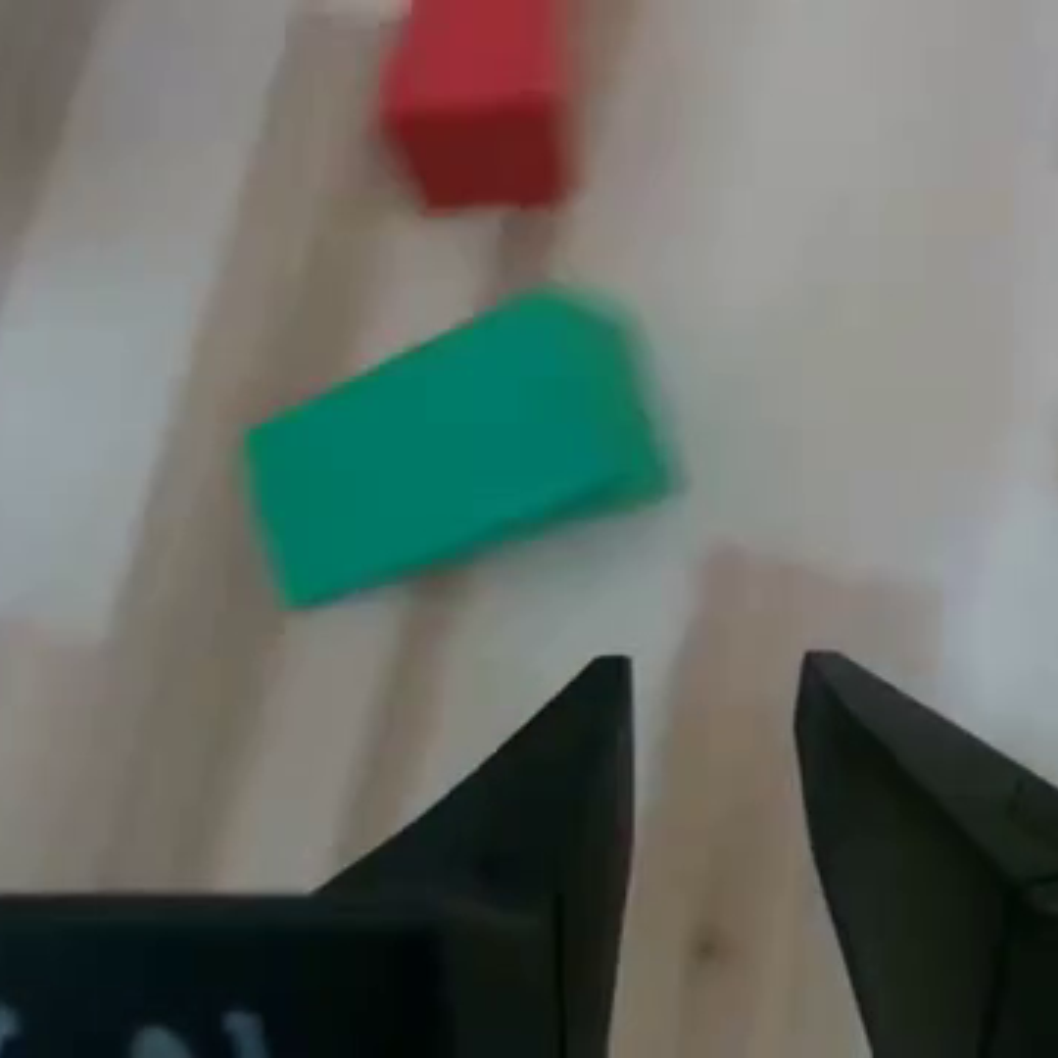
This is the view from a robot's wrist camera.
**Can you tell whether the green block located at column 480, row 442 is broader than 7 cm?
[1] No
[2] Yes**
[1]

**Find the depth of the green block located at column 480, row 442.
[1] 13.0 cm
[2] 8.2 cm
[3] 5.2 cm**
[1]

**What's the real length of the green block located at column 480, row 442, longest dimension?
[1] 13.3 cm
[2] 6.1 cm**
[2]

